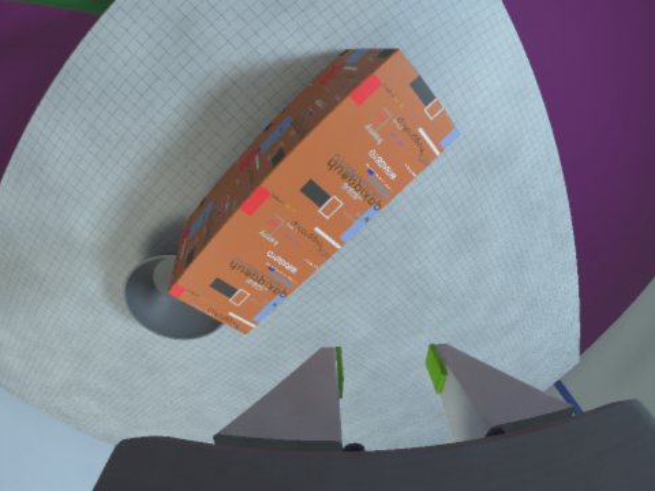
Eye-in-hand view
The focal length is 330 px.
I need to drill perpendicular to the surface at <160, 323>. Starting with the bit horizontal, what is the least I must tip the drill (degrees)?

29°

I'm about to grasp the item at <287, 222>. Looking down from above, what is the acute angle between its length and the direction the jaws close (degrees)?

45°

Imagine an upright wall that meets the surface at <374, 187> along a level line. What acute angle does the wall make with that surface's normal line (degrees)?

0°

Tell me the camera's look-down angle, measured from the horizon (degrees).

55°

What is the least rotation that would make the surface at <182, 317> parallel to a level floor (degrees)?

54°

